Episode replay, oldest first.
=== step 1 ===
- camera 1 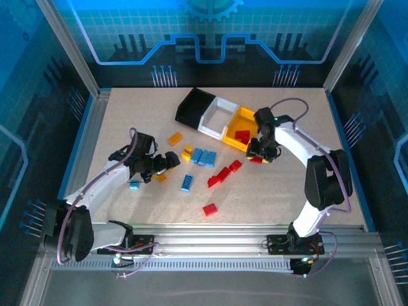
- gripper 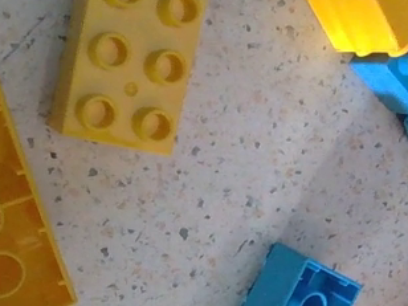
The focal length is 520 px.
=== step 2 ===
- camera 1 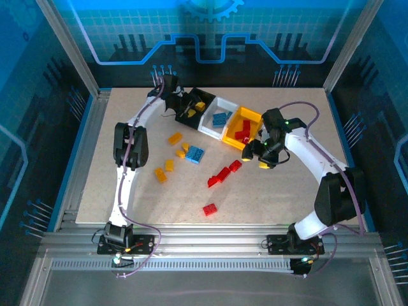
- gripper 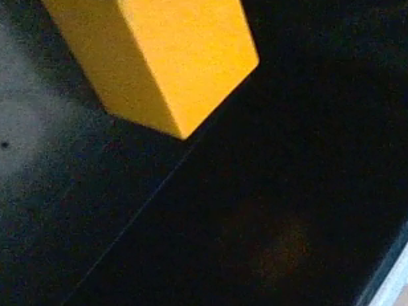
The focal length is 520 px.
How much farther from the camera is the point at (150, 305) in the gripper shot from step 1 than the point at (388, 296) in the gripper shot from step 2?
0.043 m

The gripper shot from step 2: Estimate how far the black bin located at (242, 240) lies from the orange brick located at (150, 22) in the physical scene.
0.066 m

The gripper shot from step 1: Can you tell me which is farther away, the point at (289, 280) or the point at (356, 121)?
The point at (356, 121)

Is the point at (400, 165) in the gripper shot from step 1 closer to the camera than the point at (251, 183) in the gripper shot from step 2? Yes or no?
No

